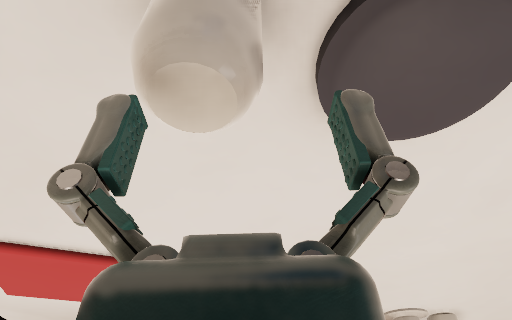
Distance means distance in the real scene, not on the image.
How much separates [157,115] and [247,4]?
70mm

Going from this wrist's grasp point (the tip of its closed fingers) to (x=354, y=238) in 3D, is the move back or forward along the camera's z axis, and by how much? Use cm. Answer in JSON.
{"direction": "back", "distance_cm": 3.9}

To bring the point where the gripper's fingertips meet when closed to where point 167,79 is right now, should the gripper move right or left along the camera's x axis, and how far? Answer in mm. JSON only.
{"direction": "left", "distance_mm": 30}

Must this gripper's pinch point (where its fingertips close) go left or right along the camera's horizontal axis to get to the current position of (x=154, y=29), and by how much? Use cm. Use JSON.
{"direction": "left", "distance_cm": 3.5}

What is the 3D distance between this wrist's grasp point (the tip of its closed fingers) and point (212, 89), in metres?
0.02

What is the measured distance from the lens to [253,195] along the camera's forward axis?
37.1 centimetres

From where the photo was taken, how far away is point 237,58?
13.2 cm

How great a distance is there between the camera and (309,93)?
0.26m

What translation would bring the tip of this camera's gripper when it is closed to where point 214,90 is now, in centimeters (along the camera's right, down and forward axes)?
(-1.1, -1.0, 1.7)

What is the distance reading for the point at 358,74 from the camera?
21.6cm

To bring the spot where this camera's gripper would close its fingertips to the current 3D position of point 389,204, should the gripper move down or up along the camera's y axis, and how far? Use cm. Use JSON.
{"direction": "down", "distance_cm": 3.2}

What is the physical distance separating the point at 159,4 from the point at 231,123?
0.200 feet

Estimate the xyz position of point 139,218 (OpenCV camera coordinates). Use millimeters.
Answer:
(-153, 77, 413)

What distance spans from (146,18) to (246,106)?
0.188 ft

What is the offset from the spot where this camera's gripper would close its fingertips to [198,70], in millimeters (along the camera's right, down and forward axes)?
(-16, -16, 10)

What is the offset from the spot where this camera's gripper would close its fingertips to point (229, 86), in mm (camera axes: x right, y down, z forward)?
(-4, -11, 16)

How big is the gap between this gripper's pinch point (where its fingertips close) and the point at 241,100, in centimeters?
2.5

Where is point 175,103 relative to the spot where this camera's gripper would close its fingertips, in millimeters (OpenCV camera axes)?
(-29, -5, 23)

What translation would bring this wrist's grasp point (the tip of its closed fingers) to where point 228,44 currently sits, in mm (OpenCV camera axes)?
(-4, -28, 11)

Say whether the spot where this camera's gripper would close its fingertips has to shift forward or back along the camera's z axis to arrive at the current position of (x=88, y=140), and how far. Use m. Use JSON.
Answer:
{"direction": "back", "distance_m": 0.021}
